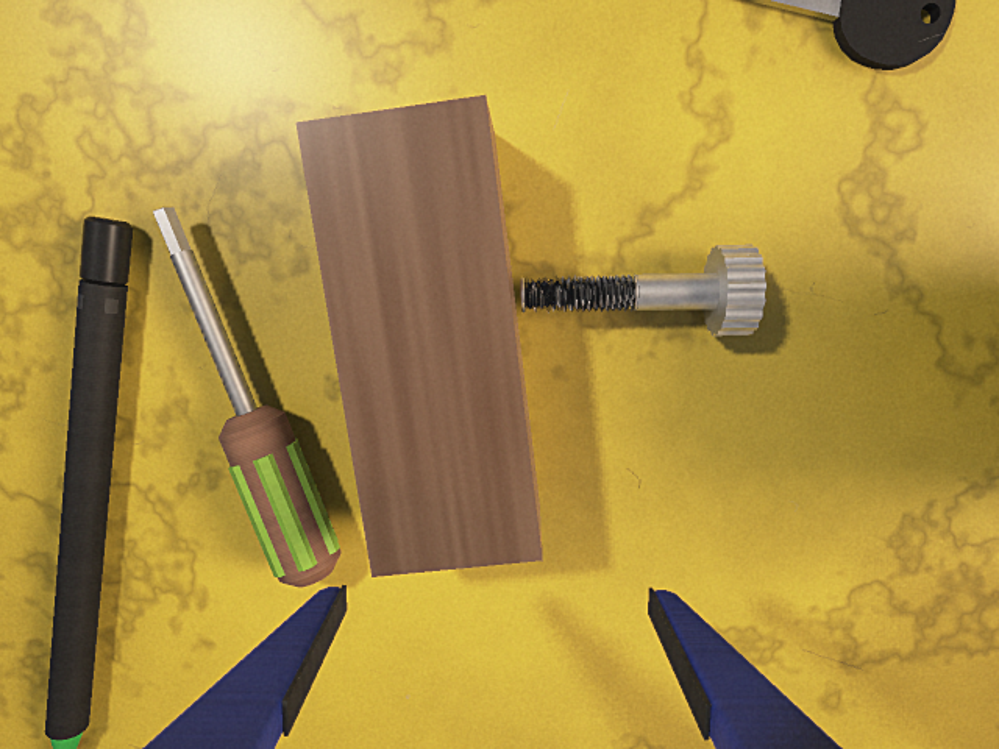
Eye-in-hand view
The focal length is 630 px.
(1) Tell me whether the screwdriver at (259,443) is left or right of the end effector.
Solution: Left
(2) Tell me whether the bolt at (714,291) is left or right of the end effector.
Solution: Right
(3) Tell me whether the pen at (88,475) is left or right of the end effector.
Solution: Left
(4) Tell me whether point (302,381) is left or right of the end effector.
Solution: Left
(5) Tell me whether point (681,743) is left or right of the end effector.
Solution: Right
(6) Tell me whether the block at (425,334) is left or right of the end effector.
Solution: Left
